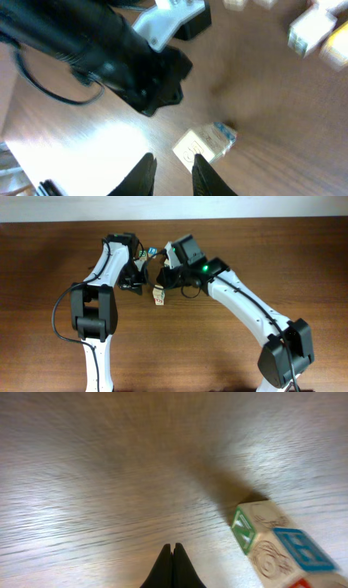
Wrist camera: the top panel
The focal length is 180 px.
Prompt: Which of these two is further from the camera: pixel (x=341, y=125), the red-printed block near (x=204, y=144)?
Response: pixel (x=341, y=125)

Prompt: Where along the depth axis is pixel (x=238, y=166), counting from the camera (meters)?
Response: 0.245m

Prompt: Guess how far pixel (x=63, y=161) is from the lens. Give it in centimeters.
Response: 44.5cm

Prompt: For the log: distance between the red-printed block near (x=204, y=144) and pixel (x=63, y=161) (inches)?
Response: 17.4in

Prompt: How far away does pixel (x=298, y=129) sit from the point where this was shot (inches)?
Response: 8.5in

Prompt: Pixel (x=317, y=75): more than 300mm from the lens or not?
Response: no

